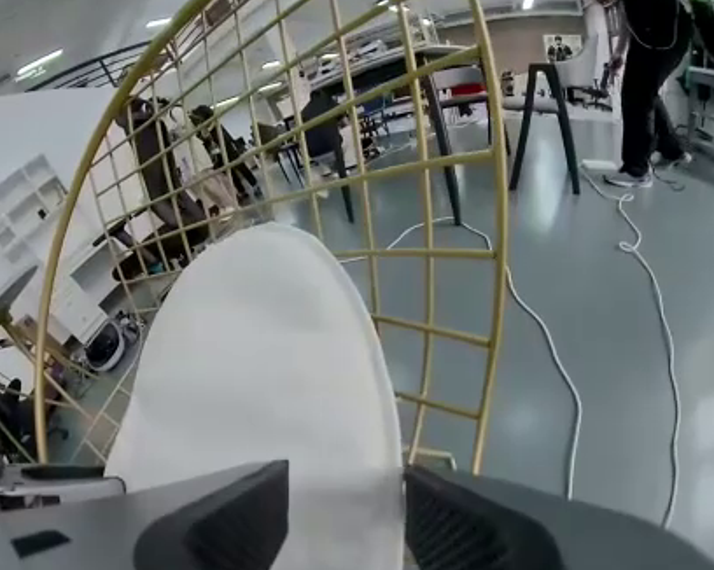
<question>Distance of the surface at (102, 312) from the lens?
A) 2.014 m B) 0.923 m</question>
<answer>A</answer>
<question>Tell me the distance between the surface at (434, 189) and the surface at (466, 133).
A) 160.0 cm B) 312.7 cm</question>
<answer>A</answer>
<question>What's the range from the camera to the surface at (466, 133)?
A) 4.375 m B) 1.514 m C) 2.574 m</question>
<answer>C</answer>
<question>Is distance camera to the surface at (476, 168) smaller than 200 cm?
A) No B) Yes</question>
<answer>B</answer>
